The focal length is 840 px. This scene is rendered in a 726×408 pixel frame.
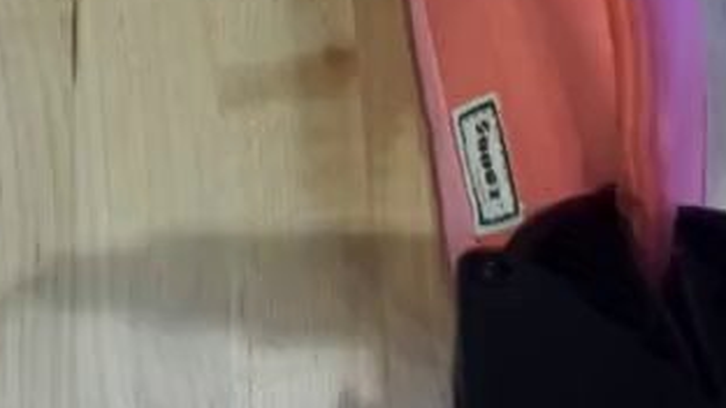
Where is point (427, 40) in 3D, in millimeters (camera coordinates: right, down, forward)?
(19, -47, 240)

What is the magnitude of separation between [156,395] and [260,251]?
0.05 m

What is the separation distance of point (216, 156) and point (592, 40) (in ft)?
0.43

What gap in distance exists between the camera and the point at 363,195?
0.896ft

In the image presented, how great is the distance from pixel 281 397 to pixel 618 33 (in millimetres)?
148

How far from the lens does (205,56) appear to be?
280 millimetres

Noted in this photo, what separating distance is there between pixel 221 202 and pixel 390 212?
2.11 inches

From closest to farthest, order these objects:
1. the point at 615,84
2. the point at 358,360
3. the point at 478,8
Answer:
the point at 615,84, the point at 478,8, the point at 358,360

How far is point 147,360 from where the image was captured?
0.27 metres

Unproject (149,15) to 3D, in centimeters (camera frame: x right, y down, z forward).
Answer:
(-6.9, -6.2, 28.3)

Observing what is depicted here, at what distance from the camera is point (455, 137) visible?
22.6 cm

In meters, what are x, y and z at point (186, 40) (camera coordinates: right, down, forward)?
(-0.057, -0.054, 0.281)

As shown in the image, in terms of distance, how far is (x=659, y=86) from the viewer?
0.18 metres

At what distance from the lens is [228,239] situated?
0.27 meters

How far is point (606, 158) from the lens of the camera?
0.630 feet

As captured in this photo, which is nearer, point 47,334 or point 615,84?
point 615,84

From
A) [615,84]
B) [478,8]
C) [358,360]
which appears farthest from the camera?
[358,360]

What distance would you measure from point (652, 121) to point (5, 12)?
0.21 metres

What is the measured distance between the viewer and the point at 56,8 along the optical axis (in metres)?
0.28

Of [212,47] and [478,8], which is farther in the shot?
[212,47]

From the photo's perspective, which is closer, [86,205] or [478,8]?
[478,8]

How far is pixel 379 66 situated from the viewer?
280 millimetres
